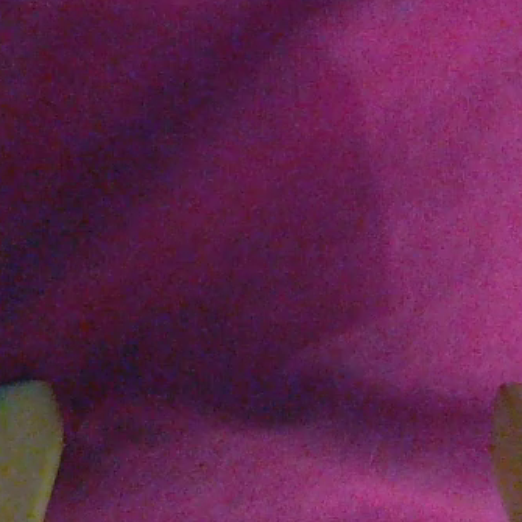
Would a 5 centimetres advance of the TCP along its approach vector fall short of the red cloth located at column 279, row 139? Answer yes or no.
No.
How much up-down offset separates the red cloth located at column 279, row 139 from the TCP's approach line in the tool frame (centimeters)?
3.6 centimetres up.
